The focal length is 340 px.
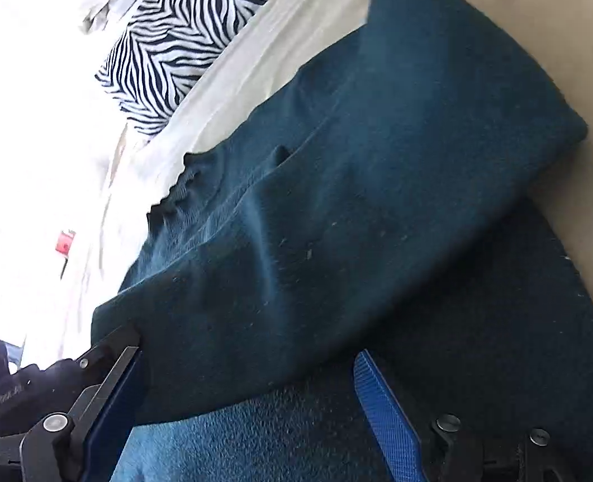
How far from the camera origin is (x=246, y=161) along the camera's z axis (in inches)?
10.75

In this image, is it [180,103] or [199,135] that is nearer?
[199,135]

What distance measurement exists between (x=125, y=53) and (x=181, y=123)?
1.059ft

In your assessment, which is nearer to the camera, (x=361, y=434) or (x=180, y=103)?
(x=361, y=434)

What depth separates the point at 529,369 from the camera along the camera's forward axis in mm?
80

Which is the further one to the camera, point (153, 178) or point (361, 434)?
point (153, 178)

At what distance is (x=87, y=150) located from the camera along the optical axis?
1945mm

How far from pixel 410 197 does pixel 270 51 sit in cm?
32.2

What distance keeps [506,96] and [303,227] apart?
9.7cm

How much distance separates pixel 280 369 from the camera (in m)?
0.132

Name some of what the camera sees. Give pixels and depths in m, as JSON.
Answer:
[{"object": "sweater", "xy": [372, 214], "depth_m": 0.125}]

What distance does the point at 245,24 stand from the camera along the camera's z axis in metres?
0.559

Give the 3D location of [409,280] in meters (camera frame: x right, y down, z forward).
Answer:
(0.038, 0.013, 0.110)

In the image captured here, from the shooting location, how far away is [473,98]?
0.103m

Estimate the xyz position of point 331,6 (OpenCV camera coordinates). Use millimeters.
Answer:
(42, -233, 288)

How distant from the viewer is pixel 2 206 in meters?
1.829

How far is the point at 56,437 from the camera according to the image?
0.172 feet

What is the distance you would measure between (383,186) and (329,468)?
0.108 metres
